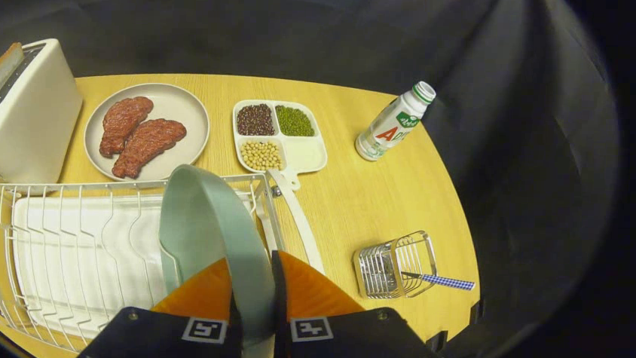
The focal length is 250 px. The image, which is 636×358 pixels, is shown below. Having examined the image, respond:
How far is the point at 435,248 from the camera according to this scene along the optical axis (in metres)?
0.461

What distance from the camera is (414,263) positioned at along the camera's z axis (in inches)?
16.34

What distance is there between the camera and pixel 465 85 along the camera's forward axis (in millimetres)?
732

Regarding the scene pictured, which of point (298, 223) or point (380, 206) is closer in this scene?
point (298, 223)

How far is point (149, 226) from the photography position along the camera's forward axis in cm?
24.8

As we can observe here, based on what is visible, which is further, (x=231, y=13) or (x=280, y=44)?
(x=280, y=44)

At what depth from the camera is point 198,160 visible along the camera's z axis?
34.0 cm

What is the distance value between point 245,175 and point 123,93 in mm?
299

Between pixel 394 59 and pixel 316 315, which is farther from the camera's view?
pixel 394 59

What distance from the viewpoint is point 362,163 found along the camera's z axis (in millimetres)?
484

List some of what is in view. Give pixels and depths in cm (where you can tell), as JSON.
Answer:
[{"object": "spoon", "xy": [441, 280], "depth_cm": 29.7}, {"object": "small wire basket", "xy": [396, 264]}, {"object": "toaster", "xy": [22, 112]}, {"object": "bottle", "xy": [396, 120], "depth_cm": 39.4}, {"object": "white dish rack", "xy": [75, 248], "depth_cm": 18.1}, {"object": "pale green plate", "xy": [215, 232]}]

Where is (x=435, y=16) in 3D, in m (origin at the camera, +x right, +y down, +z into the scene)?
(0.393, -0.521, 0.518)

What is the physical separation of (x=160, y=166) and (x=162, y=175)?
0.017m

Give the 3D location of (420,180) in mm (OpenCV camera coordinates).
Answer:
(237, 8, 536)

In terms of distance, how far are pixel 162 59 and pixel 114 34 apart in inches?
5.66

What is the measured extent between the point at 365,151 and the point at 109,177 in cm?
44.4

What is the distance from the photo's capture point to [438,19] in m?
0.527

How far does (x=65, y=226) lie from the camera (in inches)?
7.26
